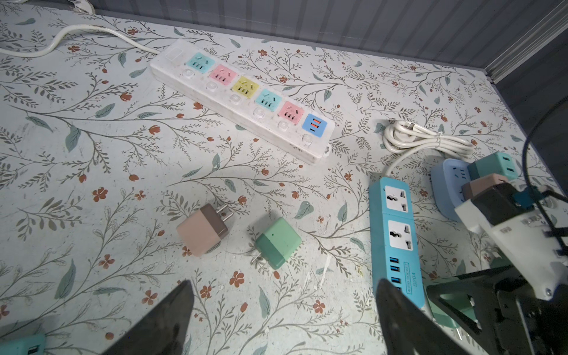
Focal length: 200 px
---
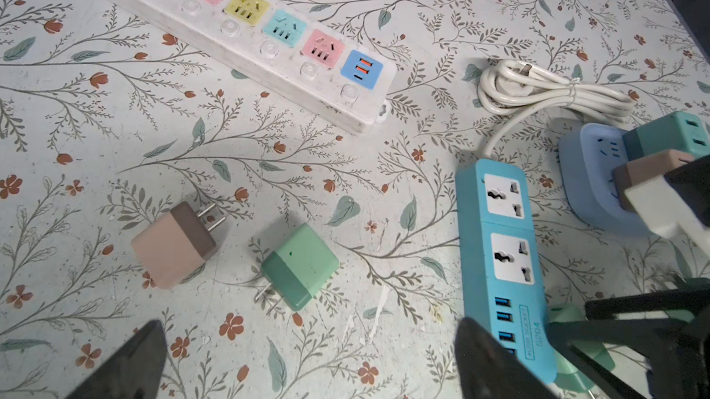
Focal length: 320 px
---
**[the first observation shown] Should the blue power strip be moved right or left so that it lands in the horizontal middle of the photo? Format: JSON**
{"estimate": "left"}

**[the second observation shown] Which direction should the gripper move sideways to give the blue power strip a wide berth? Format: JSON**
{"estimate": "left"}

